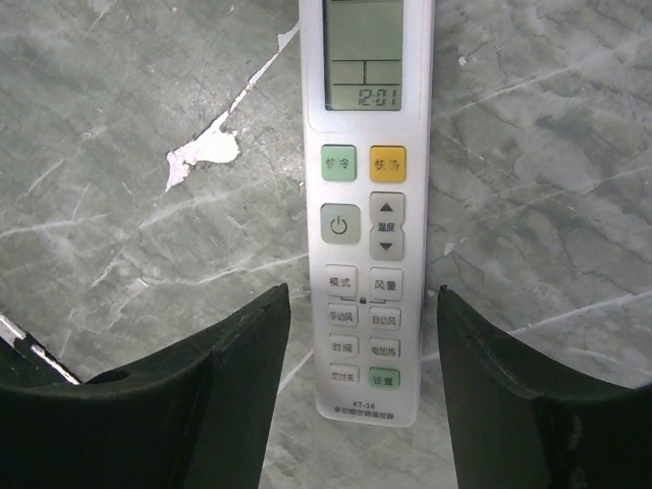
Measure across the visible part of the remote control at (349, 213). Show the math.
Real size: about 3.5 cm
Opposite edges: (308, 213), (426, 213)
Size in pixels = 426 - 308 = 118 px
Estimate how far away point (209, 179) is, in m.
0.156
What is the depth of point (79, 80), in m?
0.153
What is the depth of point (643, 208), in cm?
13.5
